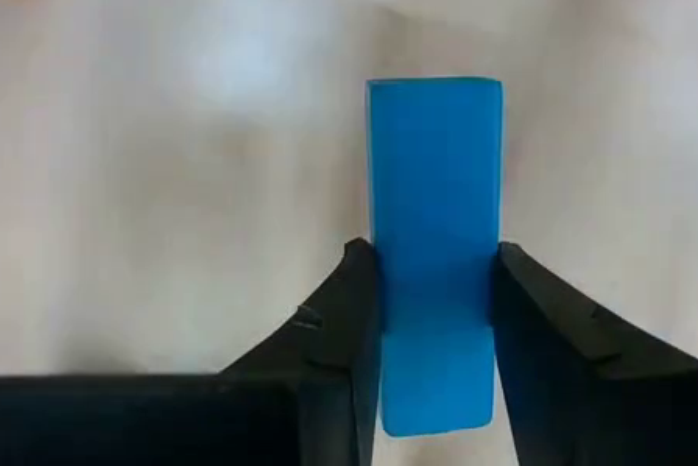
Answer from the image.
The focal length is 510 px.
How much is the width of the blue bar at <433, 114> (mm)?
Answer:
22 millimetres
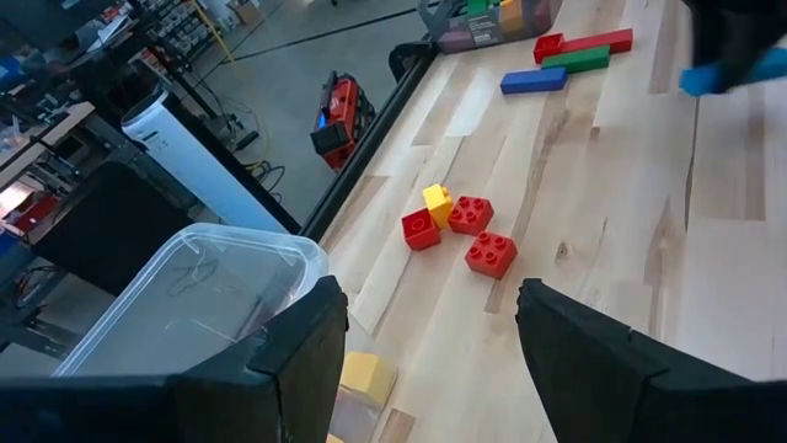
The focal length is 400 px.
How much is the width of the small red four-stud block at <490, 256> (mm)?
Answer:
35 millimetres
